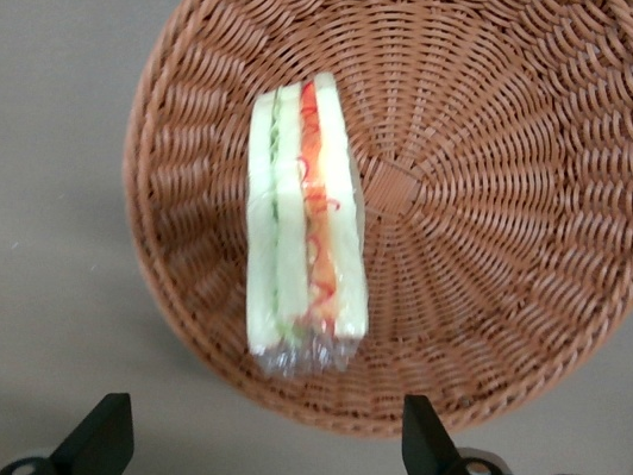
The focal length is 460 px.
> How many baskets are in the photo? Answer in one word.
One
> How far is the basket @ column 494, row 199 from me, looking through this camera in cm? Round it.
About 29cm
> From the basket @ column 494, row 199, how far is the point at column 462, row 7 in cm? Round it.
About 11cm
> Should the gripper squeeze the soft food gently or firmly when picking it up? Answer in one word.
Gently
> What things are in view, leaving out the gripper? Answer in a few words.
A wrapped sandwich, a wicker basket and a grey surface
